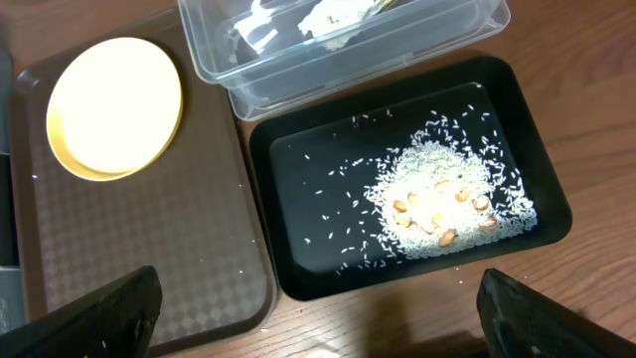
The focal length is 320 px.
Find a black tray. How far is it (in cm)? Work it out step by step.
Location: (298, 268)
Endpoints: (261, 214), (542, 143)
Size in the image = sqrt((542 - 261)^2 + (214 - 143)^2) = 290 px
Physical size ≈ 28.2 cm
Depth = focal length * physical size / size in the image = 320 * 28.2 / 290 = 31.1 cm
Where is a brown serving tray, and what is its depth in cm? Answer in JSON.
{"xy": [150, 239], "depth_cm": 37.6}
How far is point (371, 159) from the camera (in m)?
0.348
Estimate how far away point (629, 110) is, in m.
0.313
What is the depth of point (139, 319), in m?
0.086
